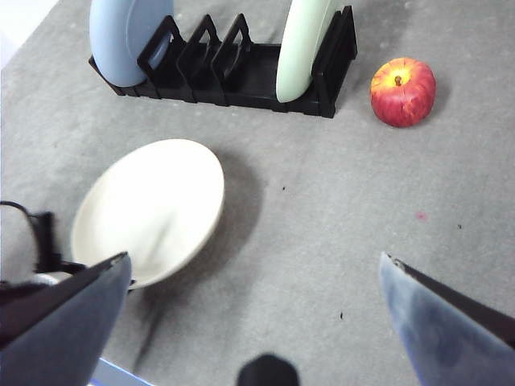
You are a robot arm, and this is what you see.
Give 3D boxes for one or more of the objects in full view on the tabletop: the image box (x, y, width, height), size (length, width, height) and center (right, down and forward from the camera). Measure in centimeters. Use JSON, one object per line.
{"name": "red apple", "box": [370, 57, 66, 70], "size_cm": [6.5, 5.5, 6.5], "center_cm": [16.6, -10.7, 41.5]}

